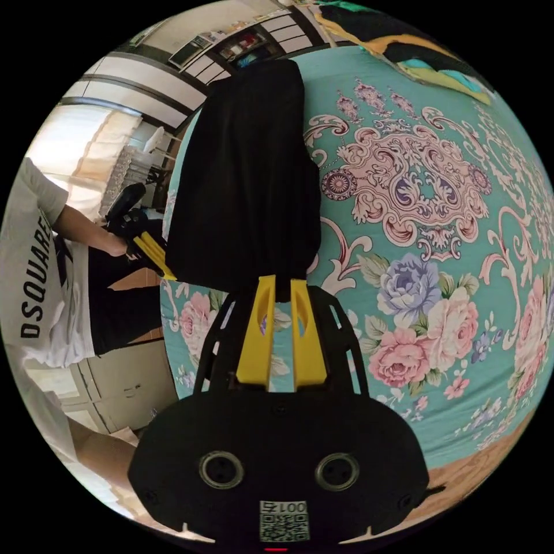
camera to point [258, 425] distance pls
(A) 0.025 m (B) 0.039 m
(B)
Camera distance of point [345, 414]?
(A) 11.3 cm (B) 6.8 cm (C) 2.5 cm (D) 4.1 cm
(D)
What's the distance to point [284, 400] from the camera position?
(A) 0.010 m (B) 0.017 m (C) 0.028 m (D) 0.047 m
(D)
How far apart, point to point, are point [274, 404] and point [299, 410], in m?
0.009 m
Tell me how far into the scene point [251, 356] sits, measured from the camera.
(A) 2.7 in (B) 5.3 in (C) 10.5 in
(A)
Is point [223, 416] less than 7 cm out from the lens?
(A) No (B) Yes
(B)
